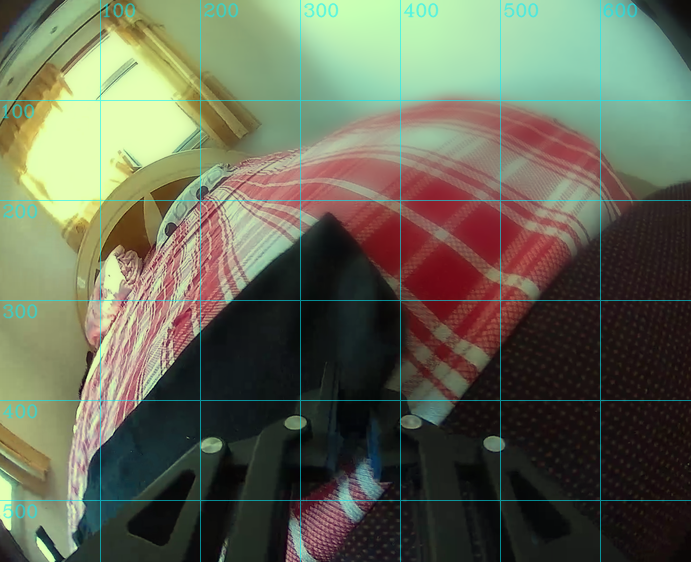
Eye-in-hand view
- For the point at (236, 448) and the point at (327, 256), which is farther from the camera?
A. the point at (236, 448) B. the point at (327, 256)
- B.
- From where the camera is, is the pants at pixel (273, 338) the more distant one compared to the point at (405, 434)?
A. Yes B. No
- A.
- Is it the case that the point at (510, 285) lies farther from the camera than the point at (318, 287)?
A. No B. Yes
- A.
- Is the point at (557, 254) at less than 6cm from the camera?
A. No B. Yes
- A.
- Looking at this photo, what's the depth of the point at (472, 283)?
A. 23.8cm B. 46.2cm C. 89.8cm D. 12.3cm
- D.
